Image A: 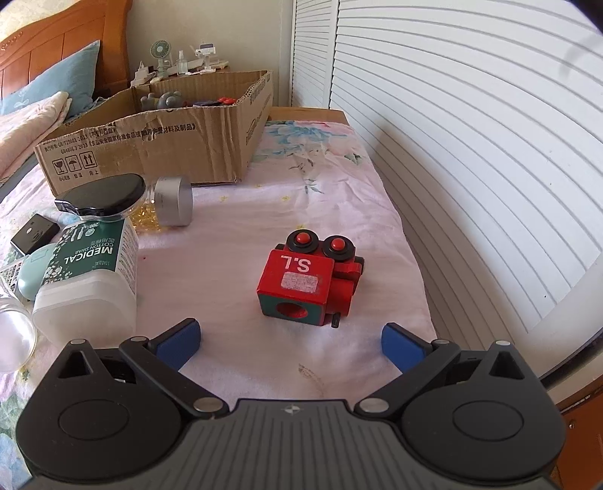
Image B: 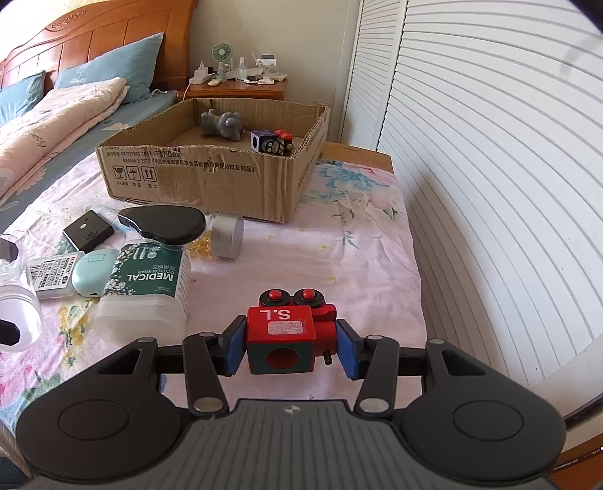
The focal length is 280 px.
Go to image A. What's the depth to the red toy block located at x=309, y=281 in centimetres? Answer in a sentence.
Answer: In camera coordinates, the red toy block located at x=309, y=281 has a depth of 14.3cm.
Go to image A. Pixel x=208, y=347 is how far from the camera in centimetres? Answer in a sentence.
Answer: Pixel x=208, y=347 has a depth from the camera of 14.3cm.
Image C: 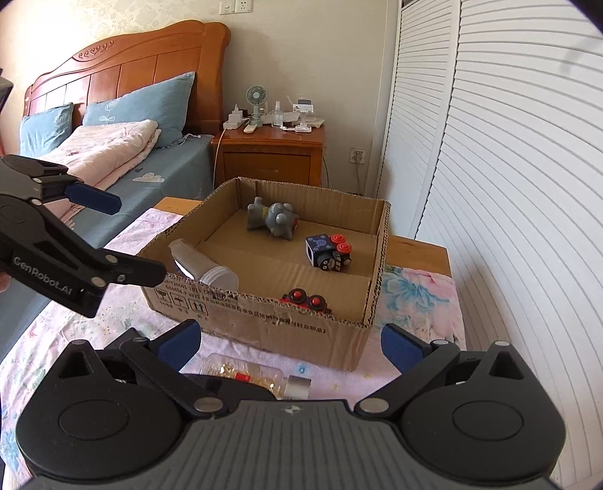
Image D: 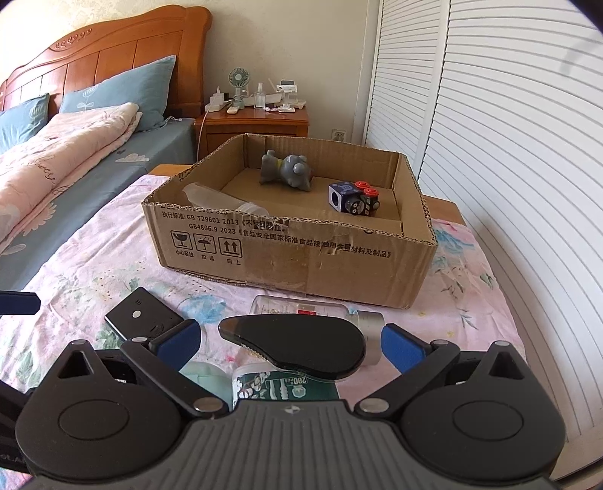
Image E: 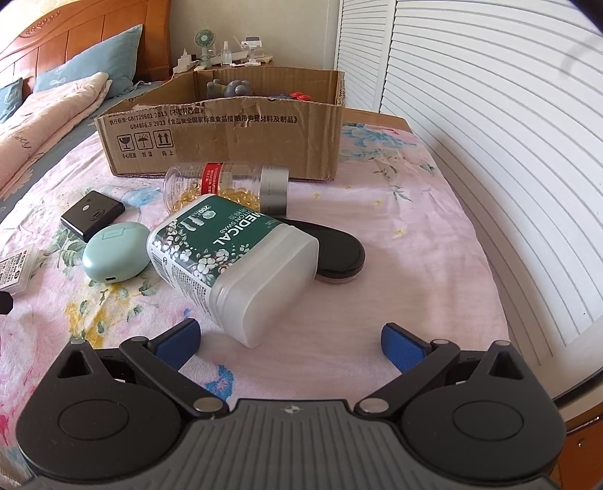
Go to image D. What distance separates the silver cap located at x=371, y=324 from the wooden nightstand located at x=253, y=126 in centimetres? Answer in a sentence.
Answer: The Euclidean distance from the silver cap located at x=371, y=324 to the wooden nightstand located at x=253, y=126 measures 104.6cm.
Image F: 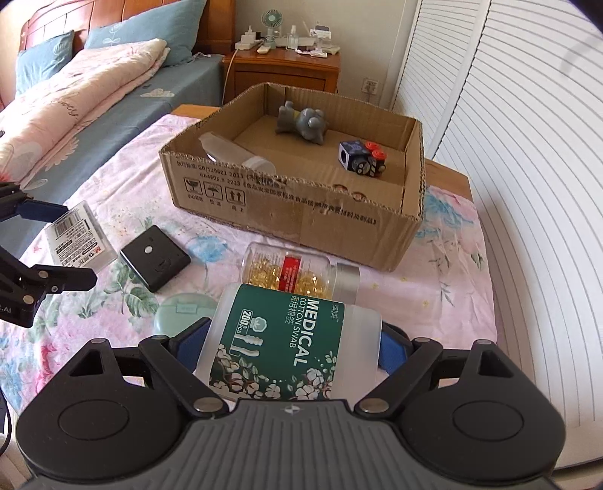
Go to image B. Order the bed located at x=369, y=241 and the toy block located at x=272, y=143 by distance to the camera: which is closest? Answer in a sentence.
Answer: The nearer to the camera, of the bed located at x=369, y=241 and the toy block located at x=272, y=143, is the bed.
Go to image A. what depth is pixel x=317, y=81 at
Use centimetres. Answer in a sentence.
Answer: The range from the camera to pixel x=317, y=81 is 85.3cm.
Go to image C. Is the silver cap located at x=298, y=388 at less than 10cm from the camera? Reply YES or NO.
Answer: NO.
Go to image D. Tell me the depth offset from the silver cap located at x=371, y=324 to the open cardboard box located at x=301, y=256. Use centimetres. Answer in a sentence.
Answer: Along the optical axis, the open cardboard box located at x=301, y=256 lies beyond the silver cap located at x=371, y=324 by 3.9cm.
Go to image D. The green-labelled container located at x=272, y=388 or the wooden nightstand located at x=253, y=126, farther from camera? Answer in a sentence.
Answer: Measured from the camera, the farther of the green-labelled container located at x=272, y=388 and the wooden nightstand located at x=253, y=126 is the wooden nightstand.
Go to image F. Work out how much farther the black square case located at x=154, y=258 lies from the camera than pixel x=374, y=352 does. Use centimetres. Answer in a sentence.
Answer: Subtracting the depth of pixel x=374, y=352 from that of the black square case located at x=154, y=258 gives 13.5cm.
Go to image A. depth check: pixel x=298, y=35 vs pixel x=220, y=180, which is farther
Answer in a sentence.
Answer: Of pixel x=298, y=35 and pixel x=220, y=180, the more distant from the viewpoint is pixel x=298, y=35.
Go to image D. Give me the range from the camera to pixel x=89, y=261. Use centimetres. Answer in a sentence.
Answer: The range from the camera to pixel x=89, y=261 is 27.2cm.
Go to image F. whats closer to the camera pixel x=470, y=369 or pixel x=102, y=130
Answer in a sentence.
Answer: Between pixel x=470, y=369 and pixel x=102, y=130, the one more in the foreground is pixel x=470, y=369.
